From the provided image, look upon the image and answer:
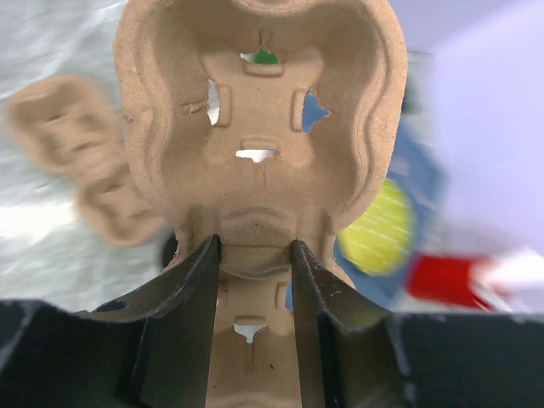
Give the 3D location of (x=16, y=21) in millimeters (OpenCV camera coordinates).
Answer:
(-317, -230, 412)

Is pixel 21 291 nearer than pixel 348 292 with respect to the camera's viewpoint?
No

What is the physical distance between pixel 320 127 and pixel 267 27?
0.050 meters

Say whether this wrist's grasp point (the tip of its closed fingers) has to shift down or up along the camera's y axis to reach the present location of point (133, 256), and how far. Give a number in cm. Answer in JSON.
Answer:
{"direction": "down", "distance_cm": 5.2}

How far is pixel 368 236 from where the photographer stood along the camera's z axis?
25.82 inches

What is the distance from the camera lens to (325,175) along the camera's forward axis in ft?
0.509

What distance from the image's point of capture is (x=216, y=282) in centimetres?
13.0

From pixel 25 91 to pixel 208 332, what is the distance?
38.2 centimetres

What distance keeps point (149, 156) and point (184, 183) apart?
0.072 ft

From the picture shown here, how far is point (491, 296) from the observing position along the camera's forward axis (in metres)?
0.589

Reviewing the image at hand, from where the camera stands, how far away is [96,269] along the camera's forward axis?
436mm

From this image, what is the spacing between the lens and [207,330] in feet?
0.371

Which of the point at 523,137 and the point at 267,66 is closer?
the point at 267,66

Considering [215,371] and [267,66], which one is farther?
[215,371]

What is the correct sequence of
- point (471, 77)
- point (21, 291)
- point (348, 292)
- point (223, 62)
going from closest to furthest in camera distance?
1. point (348, 292)
2. point (223, 62)
3. point (21, 291)
4. point (471, 77)

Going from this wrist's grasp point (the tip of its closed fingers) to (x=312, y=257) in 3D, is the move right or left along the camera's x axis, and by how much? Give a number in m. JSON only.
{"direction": "right", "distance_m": 0.021}

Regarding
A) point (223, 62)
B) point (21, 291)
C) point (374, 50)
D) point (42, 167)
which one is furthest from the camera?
point (21, 291)

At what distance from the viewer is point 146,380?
6.3 cm

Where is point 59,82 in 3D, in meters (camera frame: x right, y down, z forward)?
(-0.241, -0.140, 0.374)

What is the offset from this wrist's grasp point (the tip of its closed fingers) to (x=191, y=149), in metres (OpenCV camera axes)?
(-0.030, -0.044, 0.003)

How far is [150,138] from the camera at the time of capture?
0.127 metres

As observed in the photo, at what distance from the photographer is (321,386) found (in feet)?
0.222

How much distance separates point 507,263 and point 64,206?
0.743m

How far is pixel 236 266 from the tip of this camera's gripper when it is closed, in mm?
15

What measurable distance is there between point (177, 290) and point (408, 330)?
6.6 cm

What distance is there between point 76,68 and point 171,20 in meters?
0.406

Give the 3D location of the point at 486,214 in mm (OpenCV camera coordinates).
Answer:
(483, 19, 738)
